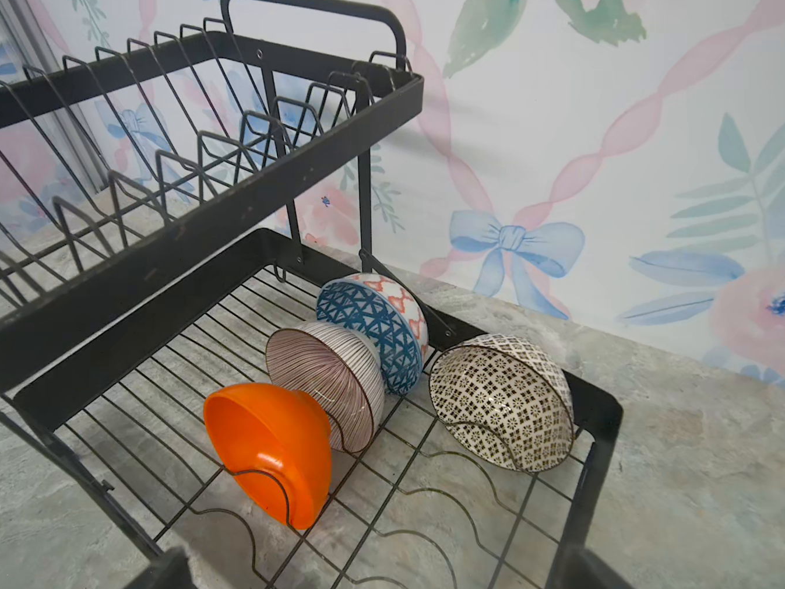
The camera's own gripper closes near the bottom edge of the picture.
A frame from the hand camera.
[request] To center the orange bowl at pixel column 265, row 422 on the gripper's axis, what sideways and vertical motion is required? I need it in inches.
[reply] left: 2.7, down: 2.5
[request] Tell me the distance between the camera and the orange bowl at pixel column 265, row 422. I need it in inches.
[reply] 9.6
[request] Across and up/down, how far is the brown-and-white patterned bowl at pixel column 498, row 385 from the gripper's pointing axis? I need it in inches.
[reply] right: 3.7, down: 2.8
